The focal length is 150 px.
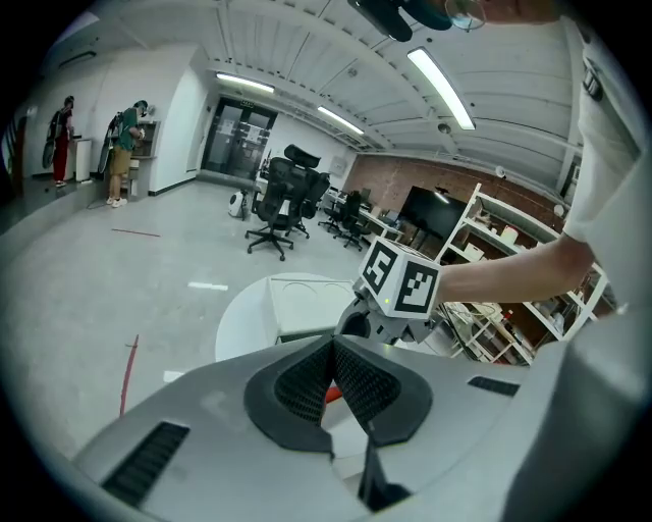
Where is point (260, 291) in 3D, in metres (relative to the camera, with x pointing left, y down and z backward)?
(0.184, 0.080, -0.383)

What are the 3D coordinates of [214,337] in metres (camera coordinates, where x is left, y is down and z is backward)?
(0.699, 0.468, -0.747)

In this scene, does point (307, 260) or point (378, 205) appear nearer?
point (307, 260)

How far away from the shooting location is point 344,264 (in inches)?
93.01

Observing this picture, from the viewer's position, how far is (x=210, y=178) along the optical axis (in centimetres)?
351.7

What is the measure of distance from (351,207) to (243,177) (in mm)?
3611

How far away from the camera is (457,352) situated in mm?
1411

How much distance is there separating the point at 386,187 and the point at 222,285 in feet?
13.650

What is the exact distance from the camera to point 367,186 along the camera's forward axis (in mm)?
4323

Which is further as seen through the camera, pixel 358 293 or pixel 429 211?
pixel 429 211

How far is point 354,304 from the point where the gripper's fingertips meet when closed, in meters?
0.132

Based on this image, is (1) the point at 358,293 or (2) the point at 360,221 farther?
(2) the point at 360,221

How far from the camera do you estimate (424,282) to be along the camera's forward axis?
5.74 inches

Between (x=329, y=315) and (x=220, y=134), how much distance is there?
5723 millimetres

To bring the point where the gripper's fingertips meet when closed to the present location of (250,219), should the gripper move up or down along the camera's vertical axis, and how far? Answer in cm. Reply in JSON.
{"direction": "up", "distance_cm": 75.7}

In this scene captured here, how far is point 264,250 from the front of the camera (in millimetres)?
1806

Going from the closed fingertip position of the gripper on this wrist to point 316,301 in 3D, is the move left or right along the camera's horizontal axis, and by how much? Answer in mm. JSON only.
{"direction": "left", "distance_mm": 38}

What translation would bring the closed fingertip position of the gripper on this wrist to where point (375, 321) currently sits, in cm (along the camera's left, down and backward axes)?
(-5.0, 2.4, -7.3)

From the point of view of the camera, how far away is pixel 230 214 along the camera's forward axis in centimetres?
227.7

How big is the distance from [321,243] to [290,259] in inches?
39.09

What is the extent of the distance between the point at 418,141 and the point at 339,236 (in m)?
2.935

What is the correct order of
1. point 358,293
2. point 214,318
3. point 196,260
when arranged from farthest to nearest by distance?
point 196,260, point 214,318, point 358,293

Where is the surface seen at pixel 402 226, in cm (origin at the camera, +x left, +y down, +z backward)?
(-159.6, -74.6, -314.3)

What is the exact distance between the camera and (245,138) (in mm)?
3529

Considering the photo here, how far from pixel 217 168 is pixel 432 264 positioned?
5680 mm

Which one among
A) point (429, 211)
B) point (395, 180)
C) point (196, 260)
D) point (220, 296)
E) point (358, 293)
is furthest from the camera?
point (395, 180)

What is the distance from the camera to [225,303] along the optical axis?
0.989 m
